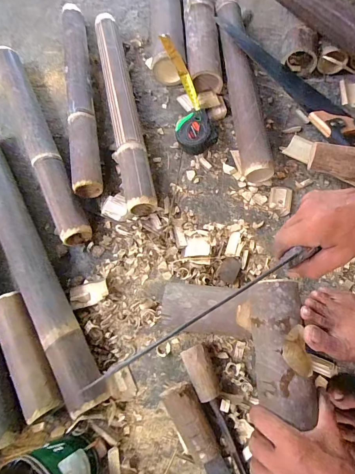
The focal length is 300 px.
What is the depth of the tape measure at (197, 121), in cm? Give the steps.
Edge pixels: (159, 35), (212, 145)
Physical size ≈ 26.4 cm
Size in the image = sqrt((212 - 159)^2 + (145 - 35)^2) = 122 px
Depth = focal length * physical size / size in the image = 300 * 26.4 / 122 = 64.9 cm
